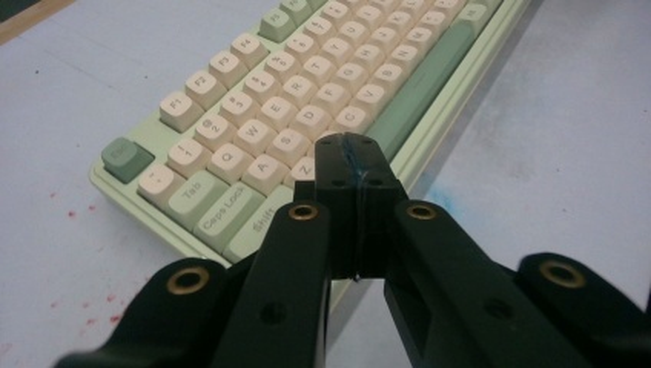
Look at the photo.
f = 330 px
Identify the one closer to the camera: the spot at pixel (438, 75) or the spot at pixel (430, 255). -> spot at pixel (430, 255)
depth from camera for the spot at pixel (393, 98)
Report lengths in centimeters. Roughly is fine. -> 18
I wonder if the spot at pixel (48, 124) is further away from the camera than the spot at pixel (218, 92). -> Yes.
